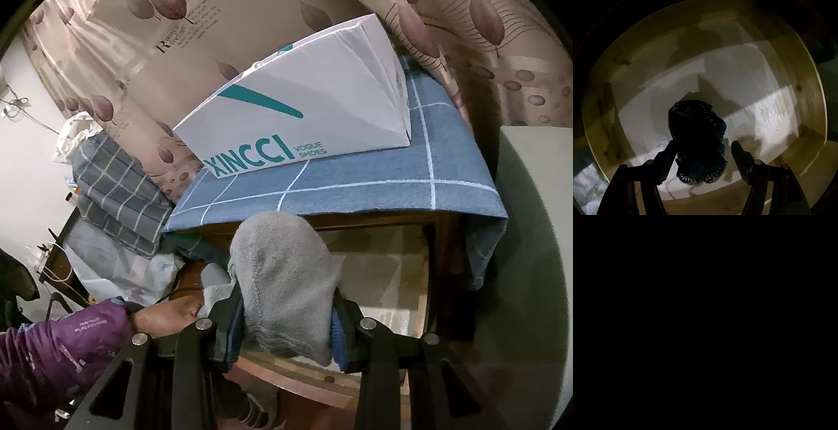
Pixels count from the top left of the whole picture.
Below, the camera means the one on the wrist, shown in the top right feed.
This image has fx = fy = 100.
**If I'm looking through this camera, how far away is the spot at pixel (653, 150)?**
around 5.8 in

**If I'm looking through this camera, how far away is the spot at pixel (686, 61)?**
around 5.2 in

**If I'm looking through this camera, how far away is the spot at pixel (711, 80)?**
around 5.3 in

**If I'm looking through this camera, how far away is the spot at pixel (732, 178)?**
around 6.0 in

